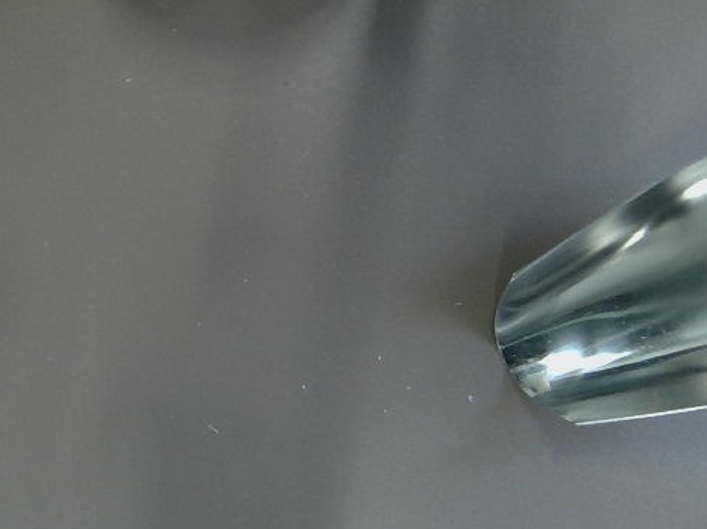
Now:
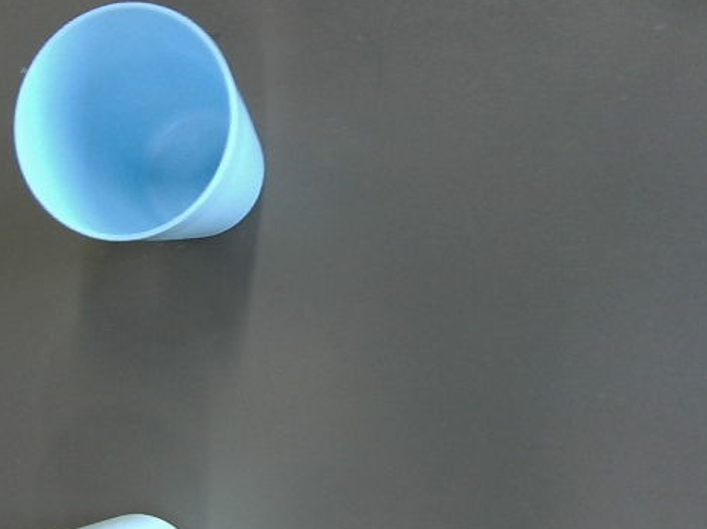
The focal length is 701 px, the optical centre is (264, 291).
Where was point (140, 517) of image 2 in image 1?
out of view
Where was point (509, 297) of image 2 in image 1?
[10, 283]
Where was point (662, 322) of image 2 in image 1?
[114, 312]
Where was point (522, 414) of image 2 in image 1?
[7, 376]
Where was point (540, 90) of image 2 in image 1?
[53, 122]
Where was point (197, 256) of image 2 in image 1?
out of view
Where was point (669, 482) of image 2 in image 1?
[104, 437]
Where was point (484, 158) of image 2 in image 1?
[6, 171]
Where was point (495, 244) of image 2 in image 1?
[5, 240]
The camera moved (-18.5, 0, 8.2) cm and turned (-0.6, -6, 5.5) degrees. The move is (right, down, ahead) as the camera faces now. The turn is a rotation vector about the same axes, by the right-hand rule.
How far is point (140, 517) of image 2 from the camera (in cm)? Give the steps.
Same point in image 1: out of view, so can't triangulate
Depth: about 30.0 cm
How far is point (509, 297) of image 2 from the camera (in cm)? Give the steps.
Same point in image 1: (10, 283)
Lens distortion: small
Without the rotation = (10, 283) rotated by (0.6, 6, -5.5) degrees = (90, 296)
Disparity in x = 90 - 509 = -419 px
Pixels from centre = 90 - 264 = -174 px
Depth = (focal length * move right - pixels from centre * move ahead) / disparity = (701 * (-18.5) - (-174) * 8.2) / (-419) = (-12968.5 - (-1426.8)) / (-419) = -11541.7 / (-419) = 27.5 cm
